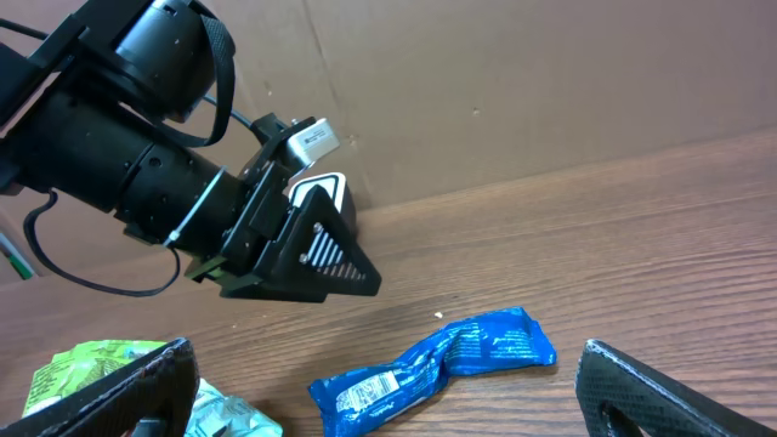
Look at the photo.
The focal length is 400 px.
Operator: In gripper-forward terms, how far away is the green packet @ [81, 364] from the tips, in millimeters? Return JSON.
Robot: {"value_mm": 213}
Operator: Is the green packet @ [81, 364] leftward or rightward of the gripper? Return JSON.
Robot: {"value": "left"}
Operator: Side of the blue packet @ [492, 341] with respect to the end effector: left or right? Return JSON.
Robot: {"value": "right"}
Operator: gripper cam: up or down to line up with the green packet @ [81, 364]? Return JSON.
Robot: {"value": "down"}
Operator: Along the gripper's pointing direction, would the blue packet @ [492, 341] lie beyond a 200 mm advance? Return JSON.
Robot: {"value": false}
